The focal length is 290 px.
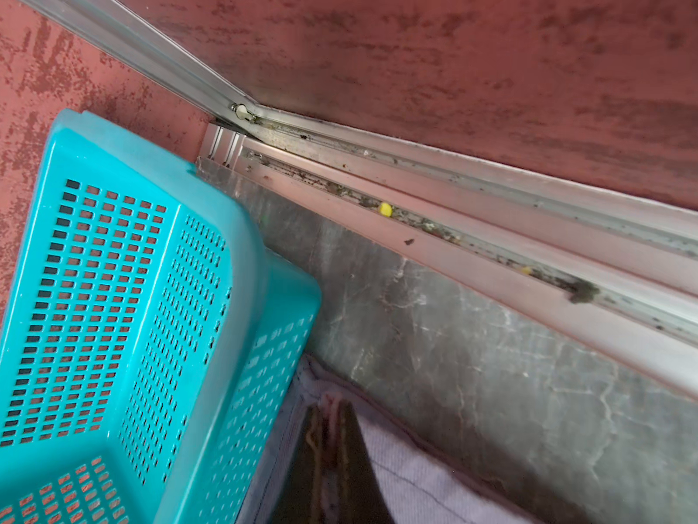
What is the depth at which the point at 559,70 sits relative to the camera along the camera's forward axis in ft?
0.345

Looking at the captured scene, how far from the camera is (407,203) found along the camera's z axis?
20.7 cm

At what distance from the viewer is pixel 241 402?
13.8 centimetres

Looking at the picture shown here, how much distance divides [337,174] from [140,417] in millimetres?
311

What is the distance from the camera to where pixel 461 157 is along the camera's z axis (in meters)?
0.217

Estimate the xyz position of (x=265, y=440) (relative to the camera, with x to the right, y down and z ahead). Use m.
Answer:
(-0.061, 0.119, 0.208)

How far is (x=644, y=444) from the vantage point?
0.426 ft

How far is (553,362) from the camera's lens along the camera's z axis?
14.5cm

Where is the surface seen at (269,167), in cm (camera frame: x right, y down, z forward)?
(-7.7, -8.6, 27.6)

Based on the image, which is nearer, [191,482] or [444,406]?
[191,482]

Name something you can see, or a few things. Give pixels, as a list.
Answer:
- teal mesh basket (127, 318)

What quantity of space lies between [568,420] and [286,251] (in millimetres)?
182

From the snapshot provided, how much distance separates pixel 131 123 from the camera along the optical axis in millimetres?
264

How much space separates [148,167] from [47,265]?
0.196m

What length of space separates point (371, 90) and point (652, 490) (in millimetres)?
215

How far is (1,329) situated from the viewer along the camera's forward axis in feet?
0.779

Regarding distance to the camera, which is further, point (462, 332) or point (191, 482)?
point (462, 332)

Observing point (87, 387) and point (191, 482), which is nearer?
point (191, 482)
